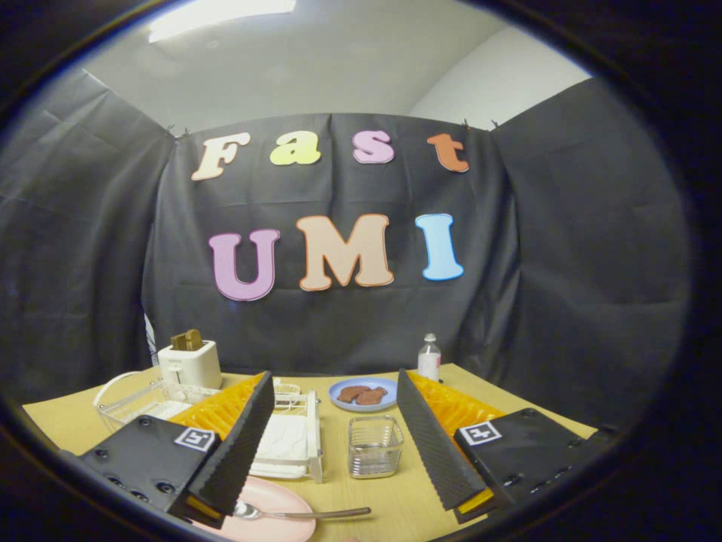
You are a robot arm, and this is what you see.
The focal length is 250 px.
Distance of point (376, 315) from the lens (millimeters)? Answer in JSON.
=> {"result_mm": 878}
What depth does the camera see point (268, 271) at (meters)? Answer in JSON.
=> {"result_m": 0.858}
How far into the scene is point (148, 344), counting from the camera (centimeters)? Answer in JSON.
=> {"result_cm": 74.9}
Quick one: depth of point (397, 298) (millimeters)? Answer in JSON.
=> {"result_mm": 892}
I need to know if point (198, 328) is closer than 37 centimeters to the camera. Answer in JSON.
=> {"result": false}
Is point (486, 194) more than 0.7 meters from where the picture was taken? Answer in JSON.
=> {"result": true}
